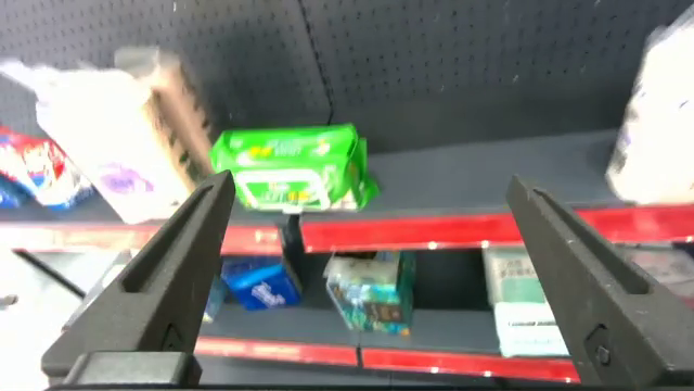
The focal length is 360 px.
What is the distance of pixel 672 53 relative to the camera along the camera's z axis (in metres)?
0.30

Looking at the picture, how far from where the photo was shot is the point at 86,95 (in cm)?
45.2

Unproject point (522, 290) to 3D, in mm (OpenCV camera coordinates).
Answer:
(337, 171, 681)

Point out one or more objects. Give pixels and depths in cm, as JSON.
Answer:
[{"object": "green wipes pack", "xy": [290, 168], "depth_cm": 43.0}]

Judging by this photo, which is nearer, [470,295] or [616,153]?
[616,153]

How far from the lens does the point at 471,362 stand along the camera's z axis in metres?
0.69

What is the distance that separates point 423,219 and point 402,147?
16.1 centimetres

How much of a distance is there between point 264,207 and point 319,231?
86 millimetres

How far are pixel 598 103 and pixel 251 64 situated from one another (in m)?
0.58

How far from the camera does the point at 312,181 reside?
435mm

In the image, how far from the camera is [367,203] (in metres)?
0.48

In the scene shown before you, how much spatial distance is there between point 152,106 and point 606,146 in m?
0.59

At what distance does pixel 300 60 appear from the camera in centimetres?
65.7

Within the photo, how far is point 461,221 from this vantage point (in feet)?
1.41

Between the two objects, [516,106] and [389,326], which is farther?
[389,326]

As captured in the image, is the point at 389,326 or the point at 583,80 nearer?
the point at 583,80

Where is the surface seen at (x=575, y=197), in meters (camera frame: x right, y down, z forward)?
(0.265, -0.004, 0.411)

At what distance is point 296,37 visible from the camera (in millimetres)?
632
